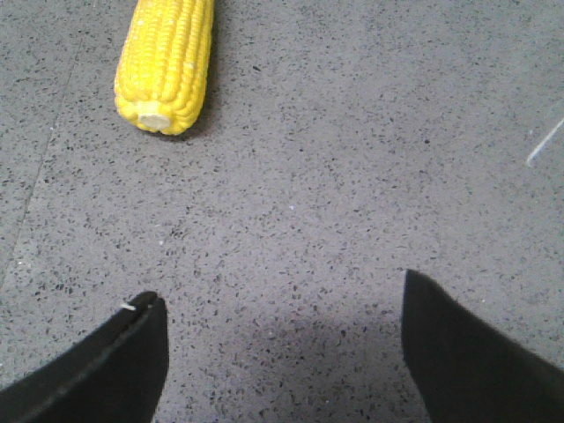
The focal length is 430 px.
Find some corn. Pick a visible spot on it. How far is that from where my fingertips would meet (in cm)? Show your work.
Where the fingertips would meet: pixel (290, 320), depth ≈ 11.7 cm
Corn: pixel (161, 75), depth ≈ 24.0 cm
Ahead = object depth − fingertip depth = 24.0 − 11.7 = 12.3 cm
Right of the fingertips ≈ -6.8 cm
Down from the fingertips ≈ -10.1 cm
Straight-line distance = √(ahead² + right² + down²) = √(12.3² + (-6.8)² + (-10.1)²) = 17.3 cm
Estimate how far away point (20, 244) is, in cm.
23.4
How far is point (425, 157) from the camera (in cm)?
27.7
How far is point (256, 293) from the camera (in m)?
0.228
